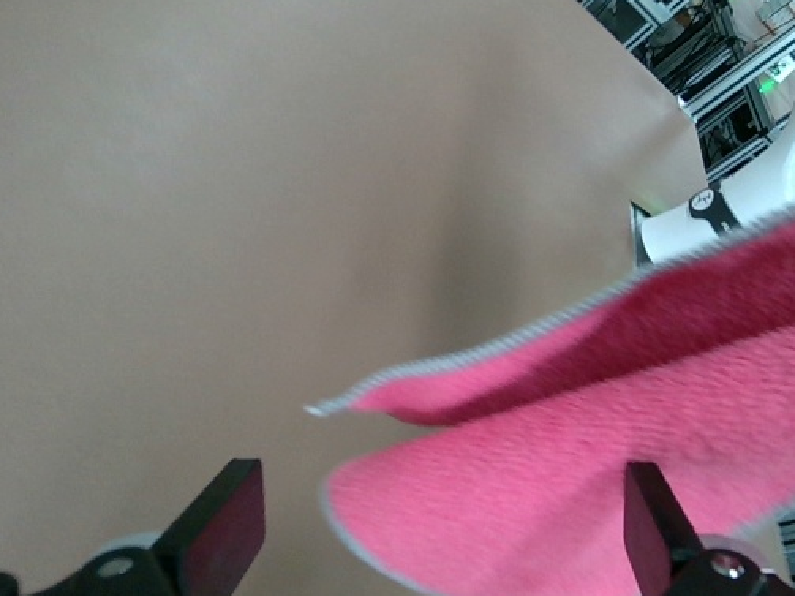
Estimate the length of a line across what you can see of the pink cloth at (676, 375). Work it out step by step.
Actual size ≈ 6.8 cm
Edge pixels: (638, 279), (737, 527)
Size in pixels = √((737 − 638)² + (527 − 279)²) = 267 px
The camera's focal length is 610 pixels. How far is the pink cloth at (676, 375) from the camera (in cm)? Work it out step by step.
Distance from the camera = focal length × actual size / size in pixels = 610 × 6.8 / 267 = 15.5 cm
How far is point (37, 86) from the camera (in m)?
0.446
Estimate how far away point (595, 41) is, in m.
1.396
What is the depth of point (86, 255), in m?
0.408
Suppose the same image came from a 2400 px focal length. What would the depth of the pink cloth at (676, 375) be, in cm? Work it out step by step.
Distance from the camera = focal length × actual size / size in pixels = 2400 × 6.8 / 267 = 61.1 cm
